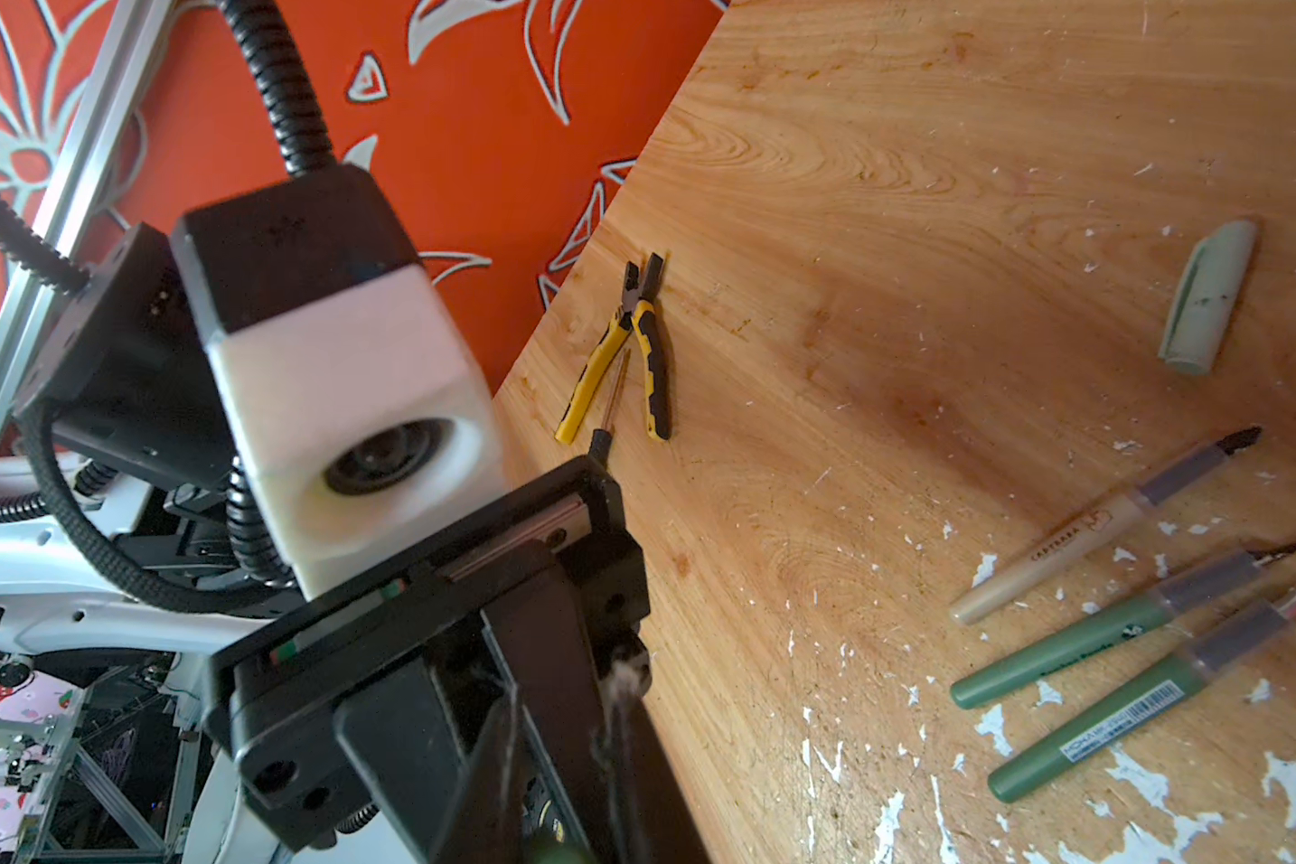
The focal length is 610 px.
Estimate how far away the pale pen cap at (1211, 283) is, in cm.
22.8
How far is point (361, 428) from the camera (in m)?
0.076
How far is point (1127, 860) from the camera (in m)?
0.207
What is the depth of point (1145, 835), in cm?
20.6
